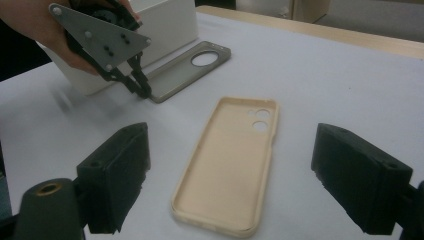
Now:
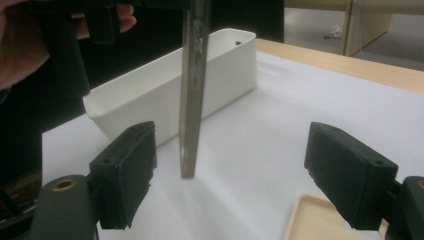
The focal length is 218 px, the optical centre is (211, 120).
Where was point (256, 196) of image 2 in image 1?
[192, 105]
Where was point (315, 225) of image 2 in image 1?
[231, 114]
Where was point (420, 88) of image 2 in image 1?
[318, 36]
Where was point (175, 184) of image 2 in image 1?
[129, 106]
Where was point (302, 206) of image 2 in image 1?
[224, 105]
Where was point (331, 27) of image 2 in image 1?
[280, 9]
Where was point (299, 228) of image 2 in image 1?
[220, 117]
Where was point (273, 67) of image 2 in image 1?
[214, 24]
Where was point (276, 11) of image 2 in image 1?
out of view
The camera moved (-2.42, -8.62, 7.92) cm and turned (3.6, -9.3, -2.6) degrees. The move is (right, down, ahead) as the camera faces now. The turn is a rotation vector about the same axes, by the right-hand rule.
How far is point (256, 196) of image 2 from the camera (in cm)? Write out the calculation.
In image 1: (192, 105)
Lens distortion: small
With the camera's turn undone = (192, 105) rotated by (-3.6, 9.3, 2.6) degrees = (228, 119)
Parallax in y = 119 − 196 = -77 px
Pixels from centre = 119 − 120 = -1 px
Depth = (focal length × move down − pixels from centre × move ahead) / parallax = (218 × (-8.62) − (-1) × 7.92) / (-77) = (-1879.16 − (-7.92)) / (-77) = -1871.24 / (-77) = 24.3 cm
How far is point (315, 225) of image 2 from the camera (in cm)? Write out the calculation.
In image 1: (231, 114)
Lens distortion: small
With the camera's turn undone = (231, 114) rotated by (-3.6, 9.3, 2.6) degrees = (268, 130)
Parallax in y = 130 − 225 = -95 px
Pixels from centre = 130 − 120 = 10 px
Depth = (focal length × move down − pixels from centre × move ahead) / parallax = (218 × (-8.62) − 10 × 7.92) / (-95) = (-1879.16 − 79.2) / (-95) = -1958.36 / (-95) = 20.6 cm
